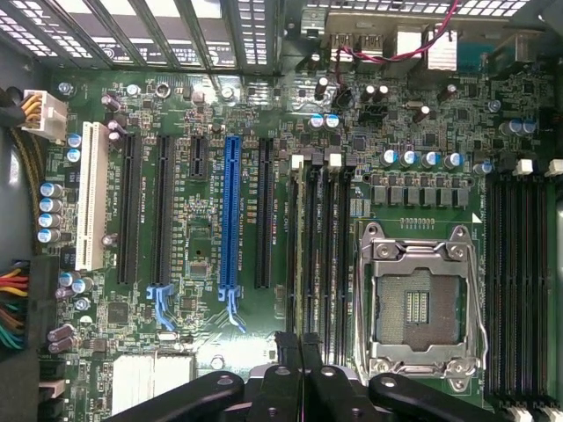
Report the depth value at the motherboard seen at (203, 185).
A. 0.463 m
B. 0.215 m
B
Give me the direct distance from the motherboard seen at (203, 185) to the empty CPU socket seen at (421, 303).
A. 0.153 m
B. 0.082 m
A
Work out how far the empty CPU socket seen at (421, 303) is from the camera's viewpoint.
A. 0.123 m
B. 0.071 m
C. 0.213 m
C
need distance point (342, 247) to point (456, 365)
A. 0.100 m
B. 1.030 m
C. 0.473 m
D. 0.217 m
A
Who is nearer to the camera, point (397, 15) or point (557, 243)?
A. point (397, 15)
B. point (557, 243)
A
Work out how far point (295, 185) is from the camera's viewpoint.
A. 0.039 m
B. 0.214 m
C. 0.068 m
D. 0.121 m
B
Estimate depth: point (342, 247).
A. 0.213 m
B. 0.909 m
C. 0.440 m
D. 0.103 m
A
